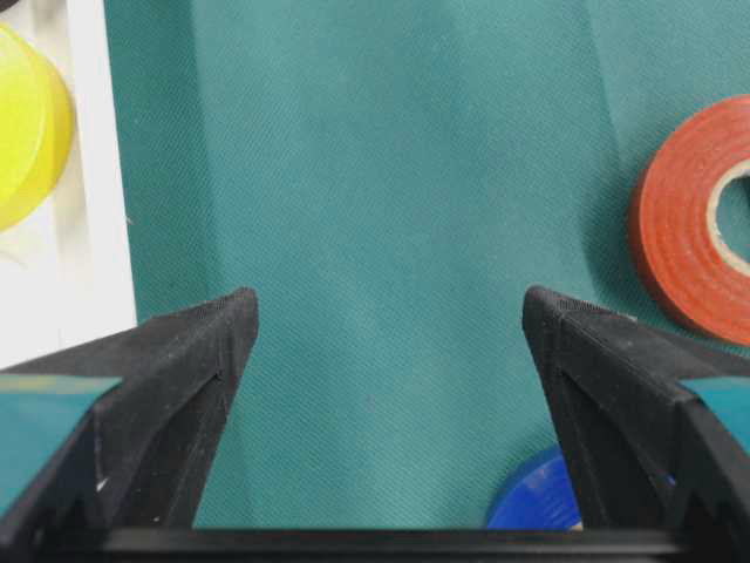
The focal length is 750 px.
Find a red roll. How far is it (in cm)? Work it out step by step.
Location: (691, 272)
Edges: (689, 119), (689, 326)
Size in the image = 326 − 119 = 207 px
Physical size ≈ 6.1 cm
Distance from the camera = focal length × physical size ÷ size in the image = 750 × 6.1 ÷ 207 = 22.1 cm
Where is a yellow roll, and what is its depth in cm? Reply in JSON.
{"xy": [35, 99], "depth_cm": 23.7}
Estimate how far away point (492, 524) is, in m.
0.215
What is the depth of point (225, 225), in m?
0.249
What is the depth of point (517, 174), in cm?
24.0
